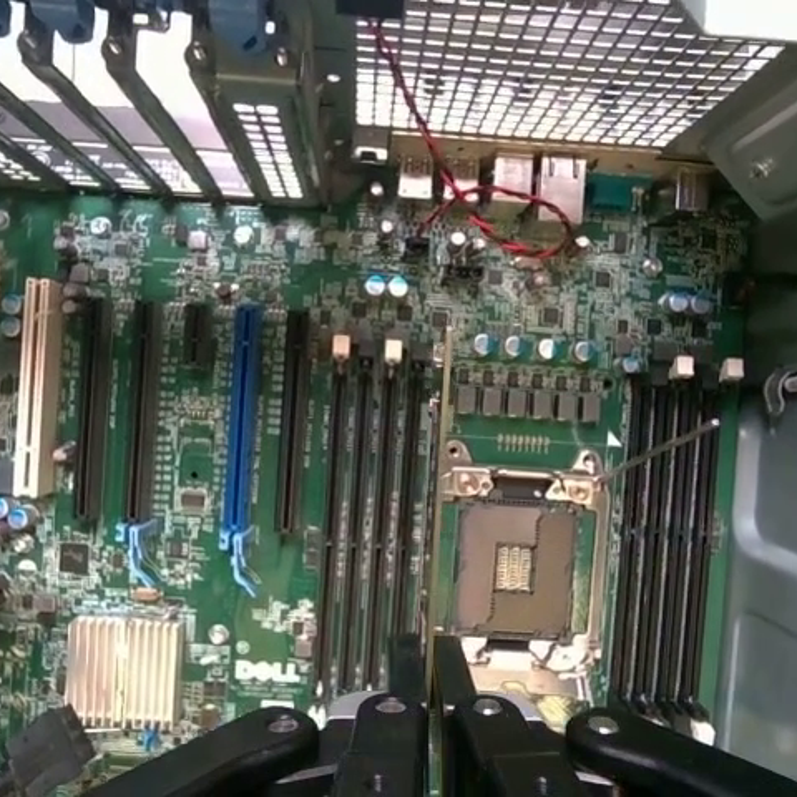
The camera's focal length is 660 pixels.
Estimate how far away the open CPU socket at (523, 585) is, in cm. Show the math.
Actual size ≈ 6.3 cm
Edges: (456, 582), (603, 590)
Size in the image = sqrt((603 - 456)^2 + (590 - 582)^2) = 147 px
Depth = focal length * actual size / size in the image = 660 * 6.3 / 147 = 28.3 cm
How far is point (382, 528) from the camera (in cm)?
27.0
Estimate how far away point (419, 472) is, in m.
0.27
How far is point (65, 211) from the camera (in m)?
0.27
